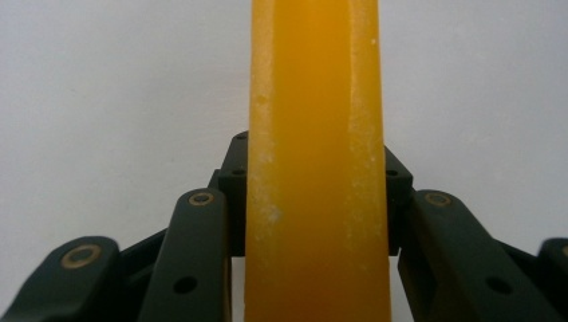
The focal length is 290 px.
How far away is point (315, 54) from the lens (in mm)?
76

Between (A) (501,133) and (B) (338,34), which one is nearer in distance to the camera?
(B) (338,34)

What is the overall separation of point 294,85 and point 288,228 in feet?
0.119

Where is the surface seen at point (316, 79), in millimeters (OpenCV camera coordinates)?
(8, -21, 75)

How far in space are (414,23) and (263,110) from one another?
109 mm

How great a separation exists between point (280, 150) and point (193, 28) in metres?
0.098

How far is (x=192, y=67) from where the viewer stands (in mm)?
135

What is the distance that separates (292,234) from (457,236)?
36mm

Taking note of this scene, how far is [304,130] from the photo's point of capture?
7.4 centimetres

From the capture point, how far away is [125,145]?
0.130m

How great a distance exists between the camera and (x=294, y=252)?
69mm

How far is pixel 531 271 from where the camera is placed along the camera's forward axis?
64 millimetres

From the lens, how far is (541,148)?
13.5 centimetres

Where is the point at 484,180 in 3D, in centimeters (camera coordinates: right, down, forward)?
(9.1, 0.9, 13.2)

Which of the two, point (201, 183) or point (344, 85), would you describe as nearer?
point (344, 85)

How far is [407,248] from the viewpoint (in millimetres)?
79

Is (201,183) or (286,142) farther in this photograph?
(201,183)

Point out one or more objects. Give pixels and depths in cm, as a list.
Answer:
- block [315, 161]: 7.3 cm
